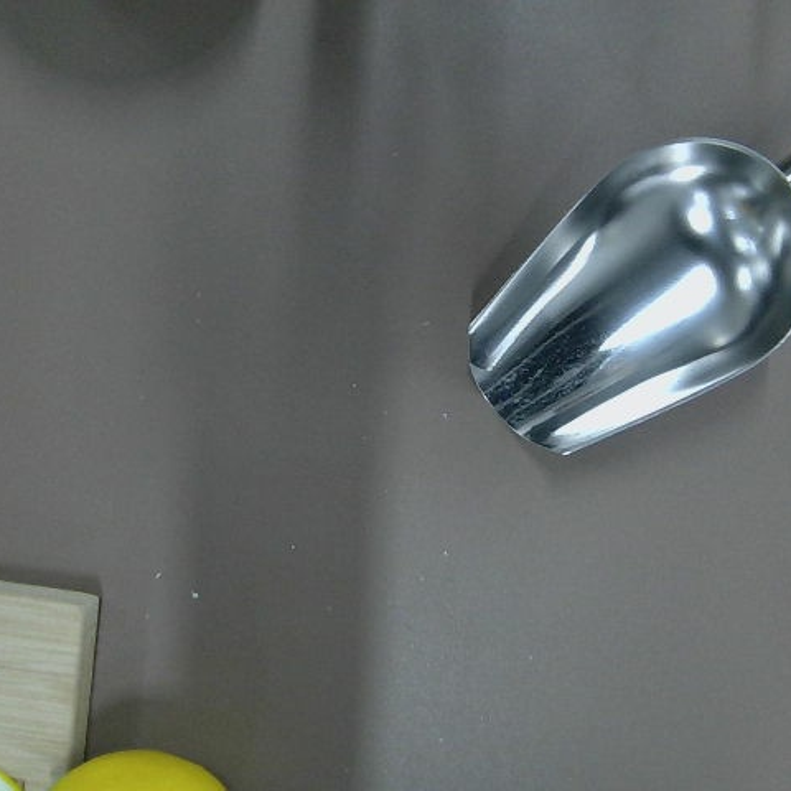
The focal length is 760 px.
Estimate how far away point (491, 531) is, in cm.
34.9
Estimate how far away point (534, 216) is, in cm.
34.5
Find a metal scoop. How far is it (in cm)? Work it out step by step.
Location: (655, 297)
Endpoints: (688, 140), (786, 337)
Apparent size = √((786 − 688)² + (337 − 140)²) = 220 px
Actual size ≈ 8.7 cm
Distance from the camera = focal length × actual size ÷ apparent size = 760 × 8.7 ÷ 220 = 30.1 cm
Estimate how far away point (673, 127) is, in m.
0.341
